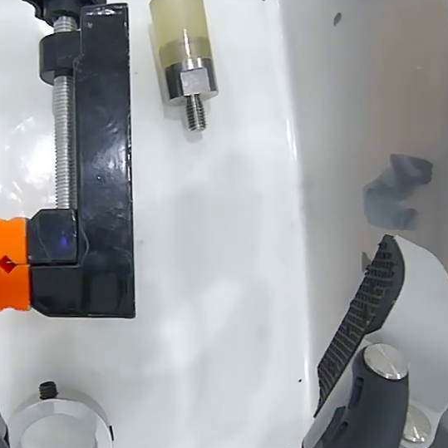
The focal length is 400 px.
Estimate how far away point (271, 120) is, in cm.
20.6
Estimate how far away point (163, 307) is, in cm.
19.9
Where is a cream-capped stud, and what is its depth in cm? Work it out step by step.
Pixel: (184, 47)
Endpoints: (156, 64), (212, 55)
Size in the image = √((212 − 156)² + (64 − 55)²) = 57 px
Physical size ≈ 2.7 cm
Depth = focal length × physical size ÷ size in the image = 400 × 2.7 ÷ 57 = 18.9 cm
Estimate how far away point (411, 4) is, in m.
0.136
